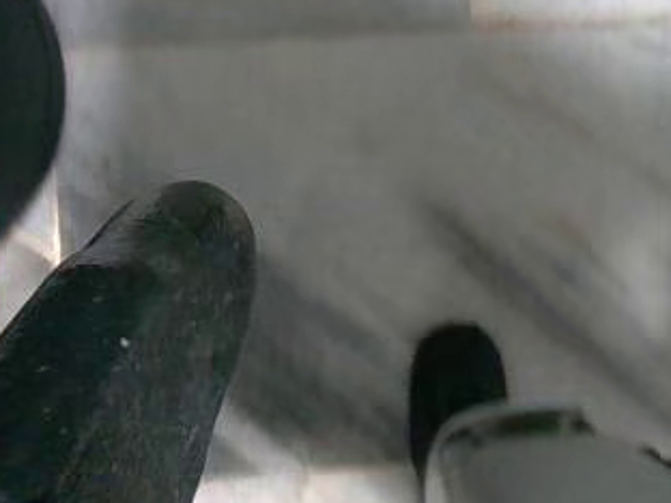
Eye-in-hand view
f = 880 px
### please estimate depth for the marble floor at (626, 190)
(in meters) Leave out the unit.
0.639

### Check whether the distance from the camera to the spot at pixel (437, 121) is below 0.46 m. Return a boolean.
False

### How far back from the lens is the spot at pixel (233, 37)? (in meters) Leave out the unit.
0.671

